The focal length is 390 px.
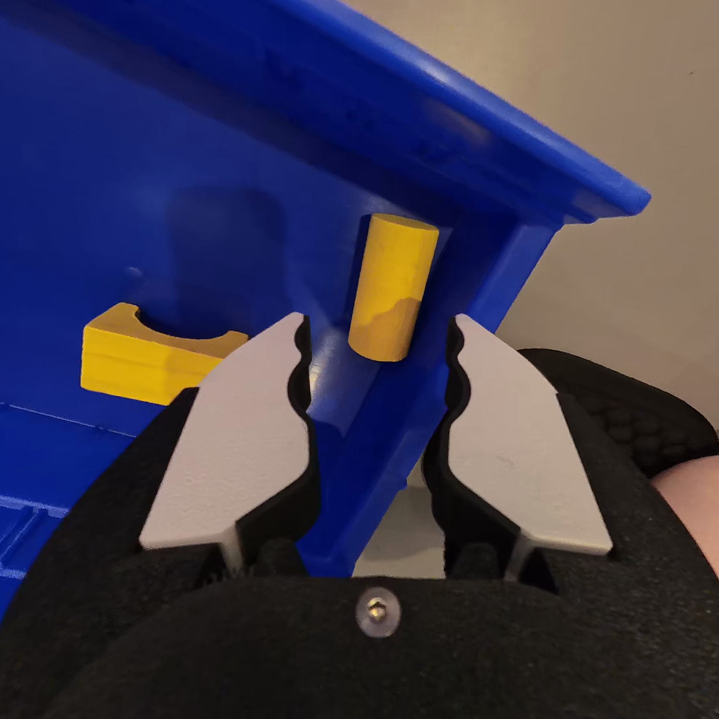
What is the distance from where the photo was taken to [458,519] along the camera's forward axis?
0.073 metres

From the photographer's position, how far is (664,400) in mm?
222

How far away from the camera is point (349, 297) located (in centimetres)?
19.3

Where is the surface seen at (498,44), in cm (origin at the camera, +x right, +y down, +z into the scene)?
(5.7, -12.9, 14.7)

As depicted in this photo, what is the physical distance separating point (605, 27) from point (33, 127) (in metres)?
0.233

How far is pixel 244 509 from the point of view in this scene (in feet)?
0.223

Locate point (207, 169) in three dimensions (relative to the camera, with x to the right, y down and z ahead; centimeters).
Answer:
(-6.4, -8.2, 16.4)

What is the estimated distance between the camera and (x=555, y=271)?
0.193 meters

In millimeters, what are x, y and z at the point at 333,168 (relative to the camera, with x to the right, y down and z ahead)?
(-11, -84, 165)

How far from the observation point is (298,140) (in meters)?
0.160

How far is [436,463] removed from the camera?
23.4 centimetres

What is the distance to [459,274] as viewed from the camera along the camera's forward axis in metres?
0.162

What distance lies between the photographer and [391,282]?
0.160 meters

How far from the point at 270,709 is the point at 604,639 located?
40mm

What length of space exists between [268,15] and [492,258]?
103mm

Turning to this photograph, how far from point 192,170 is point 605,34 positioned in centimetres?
18.1
